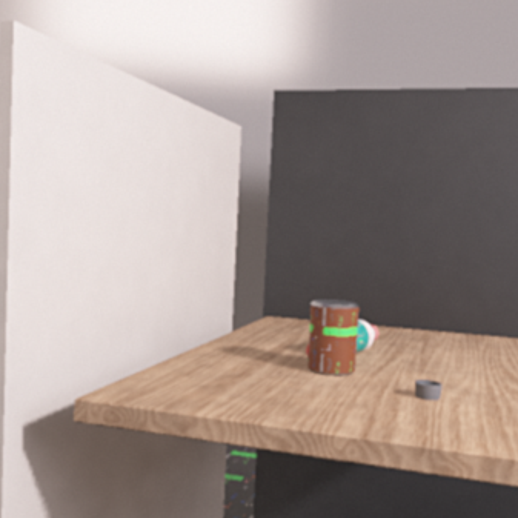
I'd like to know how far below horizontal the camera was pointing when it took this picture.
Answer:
Around 3°.
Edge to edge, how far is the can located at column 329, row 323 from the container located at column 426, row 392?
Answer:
Around 128 mm.
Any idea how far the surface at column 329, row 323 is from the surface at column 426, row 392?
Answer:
Around 186 mm.
